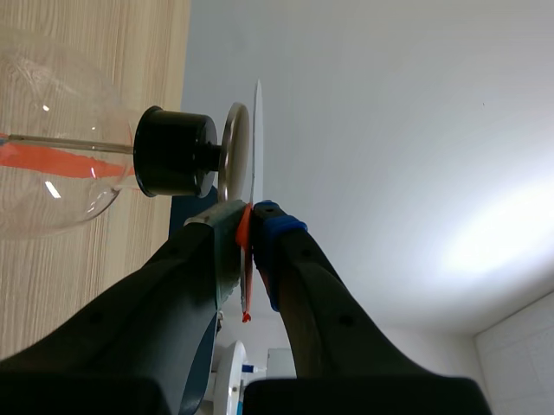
Q: How far into the scene is pixel column 371, row 15, counting from the camera?
A: 34.4 inches
Q: what's the real distance pixel column 499, row 95 to pixel column 242, row 47
A: 31.1 inches
Q: I want to know how far pixel column 177, row 38 is from the camera.
A: 18.8 inches
Q: Which sits further from the lens, pixel column 499, row 95 or pixel column 420, row 308?
A: pixel column 420, row 308
Q: How far off is pixel column 242, row 47 from whoever took this picture?
A: 37.7 inches
